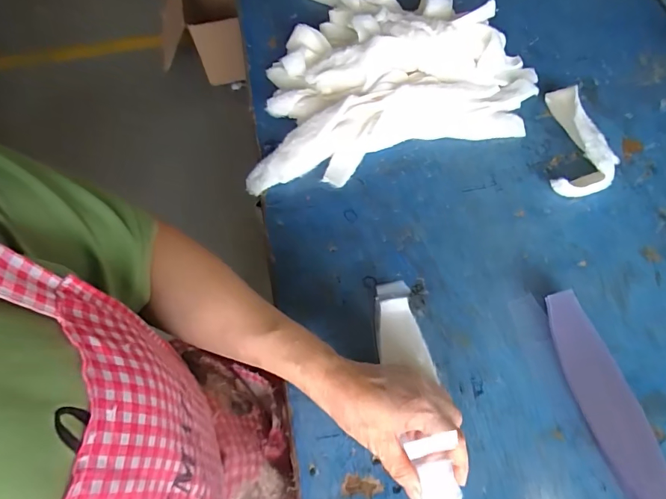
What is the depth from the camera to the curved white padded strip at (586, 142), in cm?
51.8
